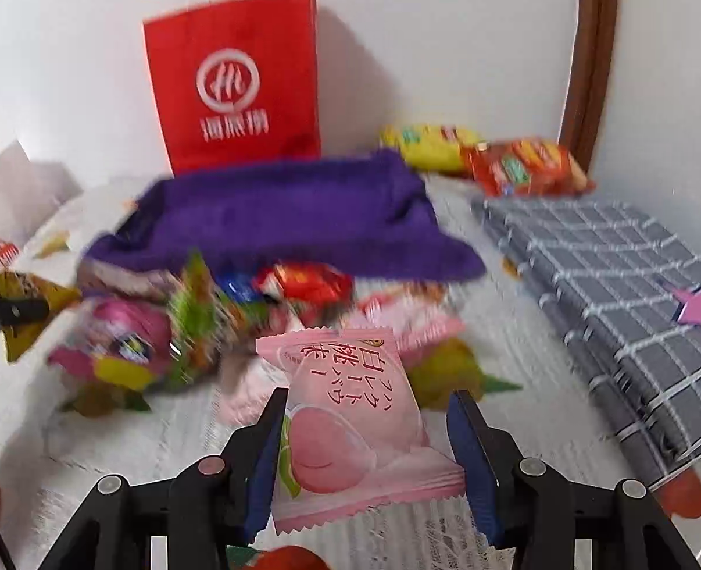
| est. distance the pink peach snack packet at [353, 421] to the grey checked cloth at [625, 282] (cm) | 28.5 |
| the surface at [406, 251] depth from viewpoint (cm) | 28.6 |
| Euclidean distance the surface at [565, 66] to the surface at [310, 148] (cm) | 50.0 |
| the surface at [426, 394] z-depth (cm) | 20.7 |
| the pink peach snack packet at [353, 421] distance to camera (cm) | 10.6 |
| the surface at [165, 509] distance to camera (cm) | 6.2 |
